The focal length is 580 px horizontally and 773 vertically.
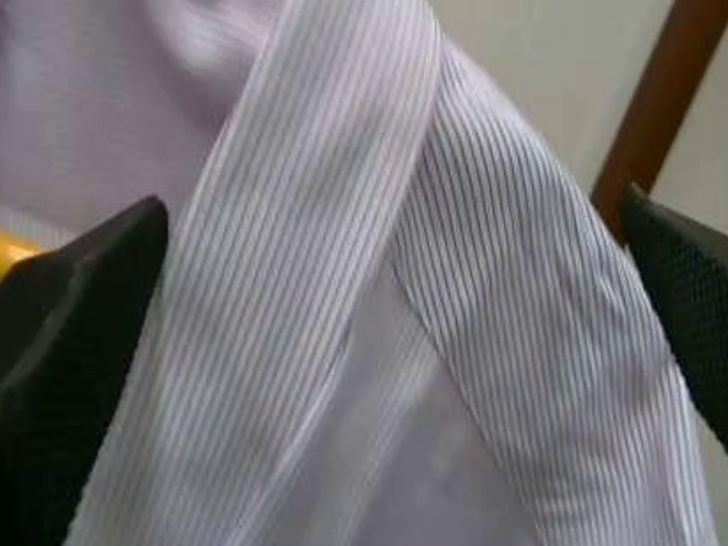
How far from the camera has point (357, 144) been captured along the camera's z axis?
12.4 centimetres

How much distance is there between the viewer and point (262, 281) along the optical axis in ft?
0.40

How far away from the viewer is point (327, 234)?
0.408ft

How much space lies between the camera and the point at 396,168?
126 millimetres
